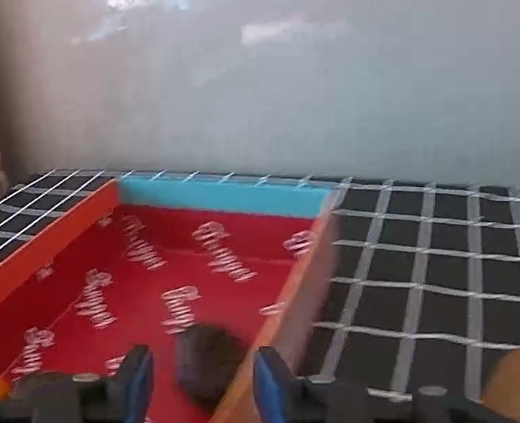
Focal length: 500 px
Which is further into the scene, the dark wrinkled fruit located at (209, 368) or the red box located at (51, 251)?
the red box

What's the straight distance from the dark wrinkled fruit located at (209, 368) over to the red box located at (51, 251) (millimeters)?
146 mm

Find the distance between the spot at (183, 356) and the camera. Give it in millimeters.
229 mm

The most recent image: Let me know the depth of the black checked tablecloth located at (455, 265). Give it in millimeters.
332 mm

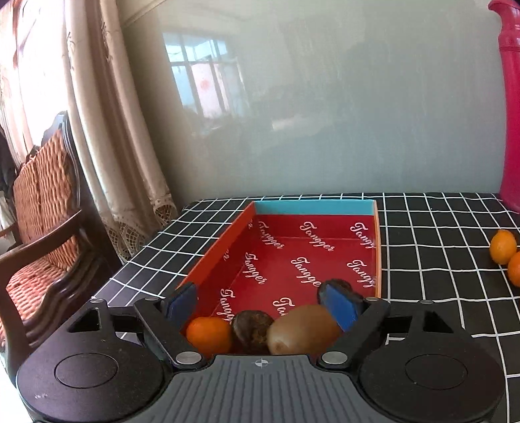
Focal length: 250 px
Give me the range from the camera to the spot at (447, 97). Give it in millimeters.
308 mm

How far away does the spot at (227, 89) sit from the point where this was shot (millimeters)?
469 mm

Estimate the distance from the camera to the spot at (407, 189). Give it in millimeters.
411 mm

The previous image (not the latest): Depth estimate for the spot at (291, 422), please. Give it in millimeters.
89 mm

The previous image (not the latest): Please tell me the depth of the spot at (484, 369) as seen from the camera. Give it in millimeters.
243 mm

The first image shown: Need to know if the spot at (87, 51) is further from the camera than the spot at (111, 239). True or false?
true

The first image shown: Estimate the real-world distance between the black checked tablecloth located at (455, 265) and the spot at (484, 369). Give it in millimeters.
102 mm

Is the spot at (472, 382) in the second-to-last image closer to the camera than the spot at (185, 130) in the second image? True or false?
true

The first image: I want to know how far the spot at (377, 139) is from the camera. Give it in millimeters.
473 mm

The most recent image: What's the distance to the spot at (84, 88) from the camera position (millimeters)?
428 mm

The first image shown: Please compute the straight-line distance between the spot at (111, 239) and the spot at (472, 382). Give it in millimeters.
266 mm

